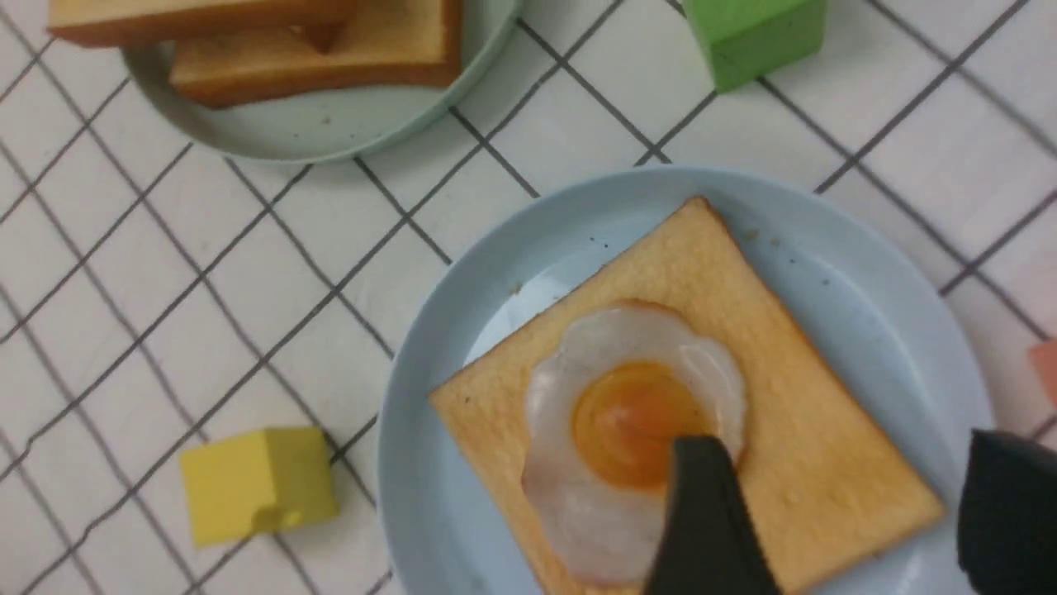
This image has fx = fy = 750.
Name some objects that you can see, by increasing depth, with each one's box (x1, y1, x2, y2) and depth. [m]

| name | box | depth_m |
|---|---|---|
| toast slice | [430, 197, 943, 595] | 0.216 |
| fried egg | [522, 302, 747, 585] | 0.227 |
| light blue plate | [378, 167, 993, 595] | 0.227 |
| yellow block | [180, 427, 338, 547] | 0.248 |
| toast slice | [170, 0, 462, 107] | 0.262 |
| pale green plate | [123, 0, 523, 164] | 0.290 |

